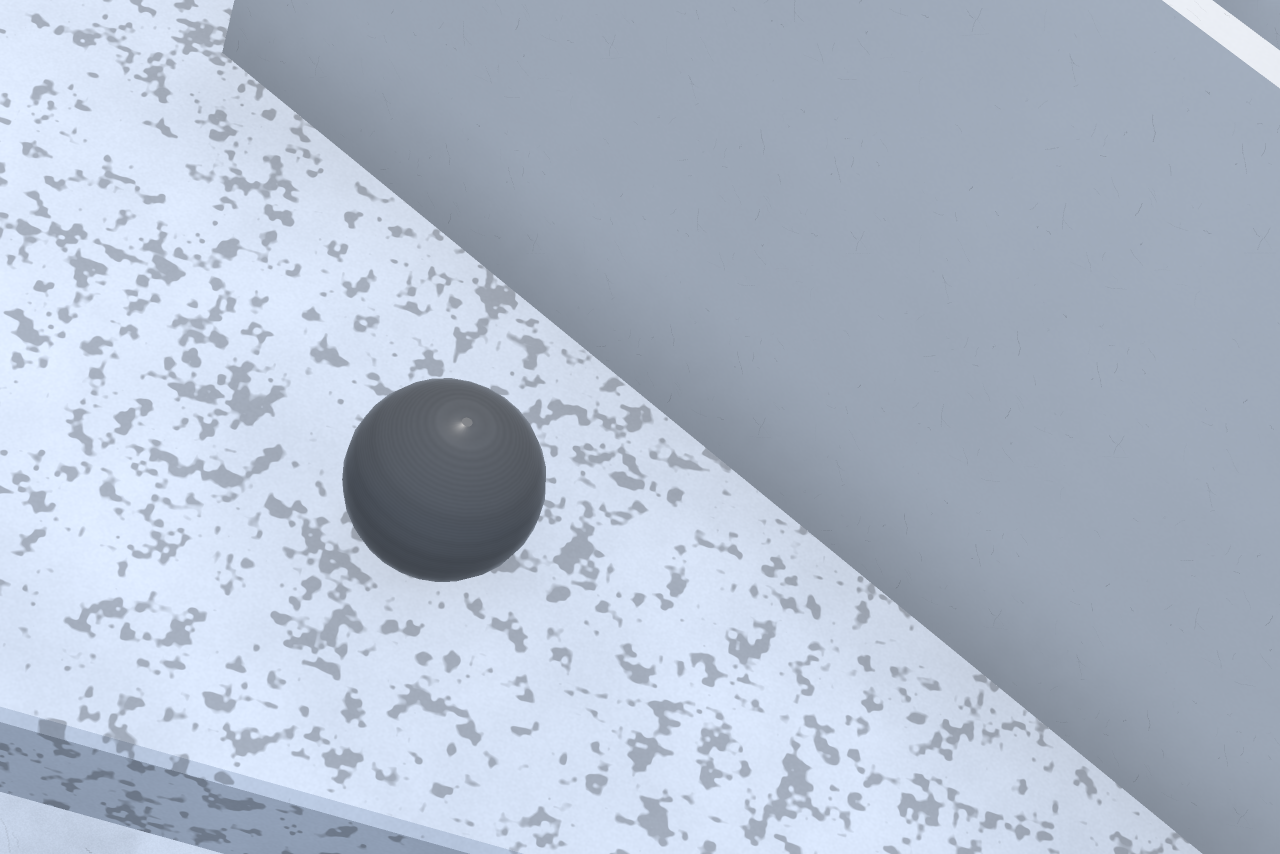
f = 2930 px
Operator: Determine the physical width of the ball. No need to be exact.
Robot: About 4 centimeters.
Operator: From the camera, how far is the ball? No need to be exact.
Robot: About 55 centimeters.
